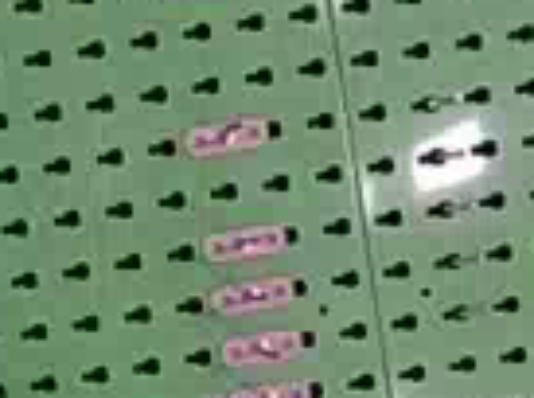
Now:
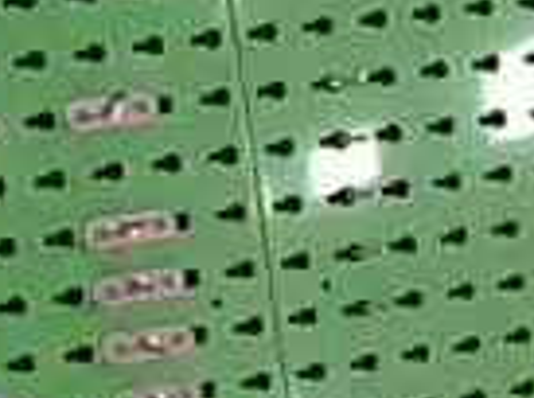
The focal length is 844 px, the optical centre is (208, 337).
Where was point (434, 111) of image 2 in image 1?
[529, 126]
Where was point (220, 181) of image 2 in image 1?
[326, 198]
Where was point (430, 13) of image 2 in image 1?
[524, 34]
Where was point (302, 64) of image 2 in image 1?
[401, 87]
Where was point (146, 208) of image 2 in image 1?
[258, 225]
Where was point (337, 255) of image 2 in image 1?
[436, 264]
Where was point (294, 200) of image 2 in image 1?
[395, 214]
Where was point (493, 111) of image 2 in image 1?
out of view
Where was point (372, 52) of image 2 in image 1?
[468, 73]
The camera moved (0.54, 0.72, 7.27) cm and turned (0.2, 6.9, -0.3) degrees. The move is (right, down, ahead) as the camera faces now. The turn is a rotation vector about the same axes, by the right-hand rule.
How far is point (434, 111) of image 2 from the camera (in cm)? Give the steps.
Same point in image 1: (529, 126)
Lens distortion: small
Without the rotation = (529, 126) rotated by (-0.2, -6.9, 0.3) degrees = (418, 138)
Disparity in y = 138 − 111 = 27 px
Pixels from centre = 138 − 337 = -199 px
Depth = (focal length × move down − pixels from centre × move ahead) / disparity = (844 × 0.72 − (-199) × 7.27) / 27 = (607.68 − (-1446.73)) / 27 = 2054.41 / 27 = 76.1 cm
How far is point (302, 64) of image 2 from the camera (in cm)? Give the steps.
Same point in image 1: (401, 87)
Lens distortion: small
Without the rotation = (401, 87) rotated by (-0.2, -6.9, 0.3) degrees = (298, 96)
Disparity in y = 96 − 64 = 32 px
Pixels from centre = 96 − 337 = -241 px
Depth = (focal length × move down − pixels from centre × move ahead) / disparity = (844 × 0.72 − (-241) × 7.27) / 32 = (607.68 − (-1752.07)) / 32 = 2359.75 / 32 = 73.7 cm
